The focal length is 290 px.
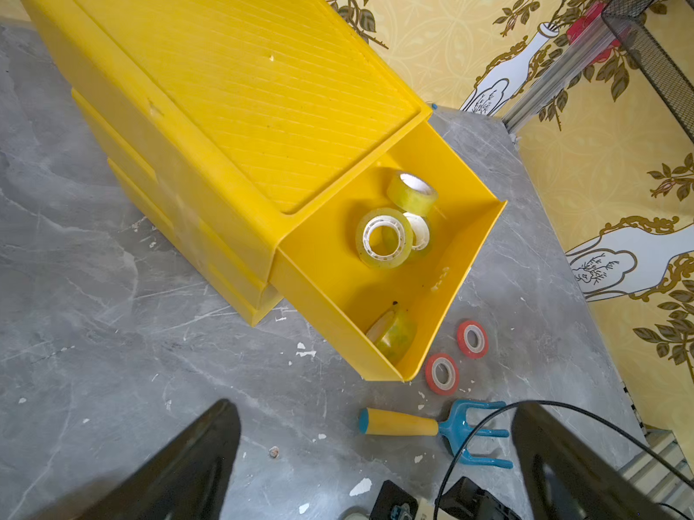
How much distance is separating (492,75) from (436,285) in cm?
64.0

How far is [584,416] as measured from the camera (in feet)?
1.53

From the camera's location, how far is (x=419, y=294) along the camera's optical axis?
10.09 inches

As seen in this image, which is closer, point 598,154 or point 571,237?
point 598,154

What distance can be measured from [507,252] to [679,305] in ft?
1.08

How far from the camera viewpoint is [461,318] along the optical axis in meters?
0.46

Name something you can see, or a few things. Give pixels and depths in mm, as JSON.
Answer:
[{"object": "yellow plastic drawer cabinet", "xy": [242, 89], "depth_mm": 191}, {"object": "blue-and-yellow plastic toy rake", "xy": [398, 423], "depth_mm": 346}]

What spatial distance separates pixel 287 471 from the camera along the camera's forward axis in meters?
0.32

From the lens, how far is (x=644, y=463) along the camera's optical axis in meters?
0.47

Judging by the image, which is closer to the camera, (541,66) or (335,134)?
(335,134)

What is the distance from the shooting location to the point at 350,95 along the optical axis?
22.4 centimetres

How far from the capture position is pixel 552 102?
67.9 cm

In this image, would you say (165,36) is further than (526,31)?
No

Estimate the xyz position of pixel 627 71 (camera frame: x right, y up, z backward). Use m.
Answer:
(0.579, 0.364, -0.539)

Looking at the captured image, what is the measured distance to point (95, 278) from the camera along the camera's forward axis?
32.5 cm

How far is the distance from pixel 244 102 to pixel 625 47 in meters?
0.69

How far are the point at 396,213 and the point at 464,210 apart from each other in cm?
9.2

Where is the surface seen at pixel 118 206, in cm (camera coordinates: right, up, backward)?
(-26.0, 5.8, -35.7)
